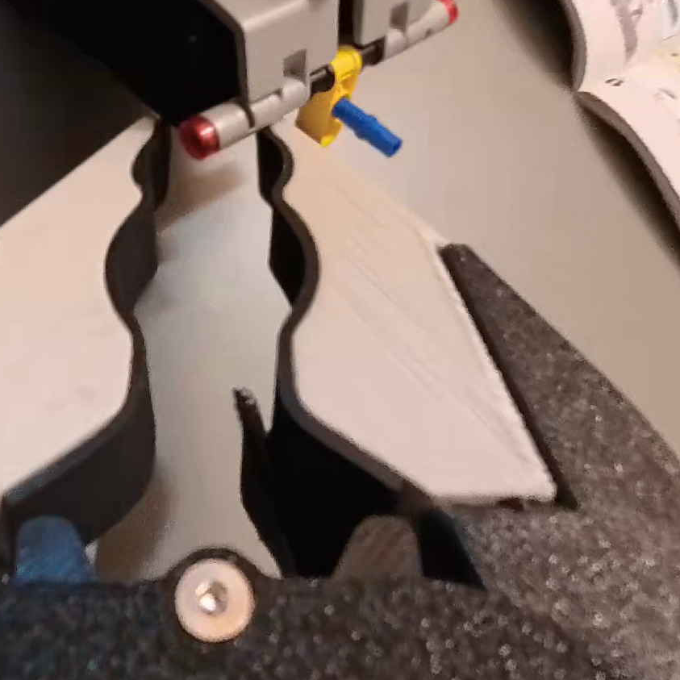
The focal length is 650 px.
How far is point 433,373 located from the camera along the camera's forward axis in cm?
8.1

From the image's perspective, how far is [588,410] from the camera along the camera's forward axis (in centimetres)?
8.1

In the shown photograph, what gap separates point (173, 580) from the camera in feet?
0.204

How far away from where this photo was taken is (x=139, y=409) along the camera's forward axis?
7.4 centimetres

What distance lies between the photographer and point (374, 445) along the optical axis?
0.074 m

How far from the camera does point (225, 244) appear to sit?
0.597ft

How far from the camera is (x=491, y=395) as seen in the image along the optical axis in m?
0.080

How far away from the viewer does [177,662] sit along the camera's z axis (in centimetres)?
5.4

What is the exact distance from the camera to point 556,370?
0.084m
